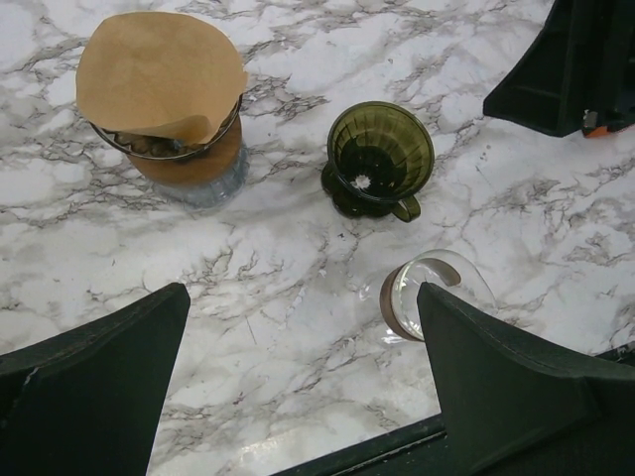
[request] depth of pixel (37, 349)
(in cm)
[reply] 8.4 centimeters
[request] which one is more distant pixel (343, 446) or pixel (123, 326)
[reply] Pixel (343, 446)
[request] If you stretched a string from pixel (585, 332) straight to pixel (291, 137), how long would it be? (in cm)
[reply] 41.3 centimeters
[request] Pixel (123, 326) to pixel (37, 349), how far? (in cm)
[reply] 1.9 centimeters
